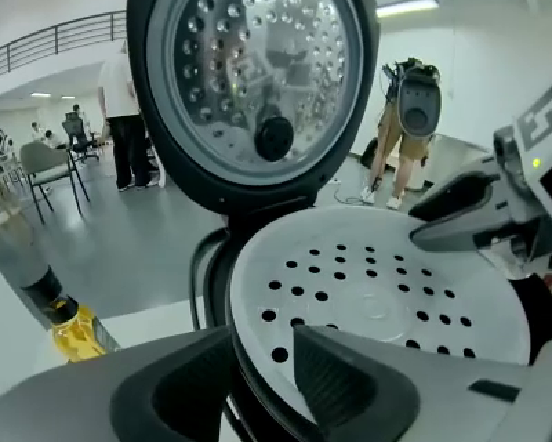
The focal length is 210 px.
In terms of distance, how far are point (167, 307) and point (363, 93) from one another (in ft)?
1.459

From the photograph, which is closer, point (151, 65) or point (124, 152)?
point (151, 65)

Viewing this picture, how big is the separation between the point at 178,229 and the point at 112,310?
0.783 metres

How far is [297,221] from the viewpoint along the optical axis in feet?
0.562

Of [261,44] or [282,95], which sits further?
[282,95]

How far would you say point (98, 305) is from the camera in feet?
2.892

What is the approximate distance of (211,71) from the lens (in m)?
0.134

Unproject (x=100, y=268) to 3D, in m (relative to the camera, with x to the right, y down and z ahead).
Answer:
(-1.180, 0.318, 1.104)

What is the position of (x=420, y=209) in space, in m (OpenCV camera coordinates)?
(0.162, -0.014, 0.212)

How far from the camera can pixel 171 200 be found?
1.902m

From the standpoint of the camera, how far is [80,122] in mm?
2775

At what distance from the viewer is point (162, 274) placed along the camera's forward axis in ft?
3.779

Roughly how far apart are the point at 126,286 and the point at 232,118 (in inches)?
51.59

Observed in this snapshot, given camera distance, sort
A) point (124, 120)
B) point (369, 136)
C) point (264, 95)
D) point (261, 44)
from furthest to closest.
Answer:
point (369, 136)
point (124, 120)
point (264, 95)
point (261, 44)

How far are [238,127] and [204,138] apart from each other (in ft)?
0.108

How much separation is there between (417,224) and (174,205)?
6.517 feet

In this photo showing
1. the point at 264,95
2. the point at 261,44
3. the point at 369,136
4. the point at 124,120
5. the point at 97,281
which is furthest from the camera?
the point at 369,136

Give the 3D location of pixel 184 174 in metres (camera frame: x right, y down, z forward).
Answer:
(-0.071, -0.036, 0.150)

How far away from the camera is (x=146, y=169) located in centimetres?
225.1

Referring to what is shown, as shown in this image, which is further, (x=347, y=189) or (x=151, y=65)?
(x=347, y=189)

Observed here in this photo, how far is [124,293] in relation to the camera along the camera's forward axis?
0.989 metres

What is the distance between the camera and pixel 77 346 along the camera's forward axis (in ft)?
0.438

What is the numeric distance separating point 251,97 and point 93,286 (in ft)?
4.791
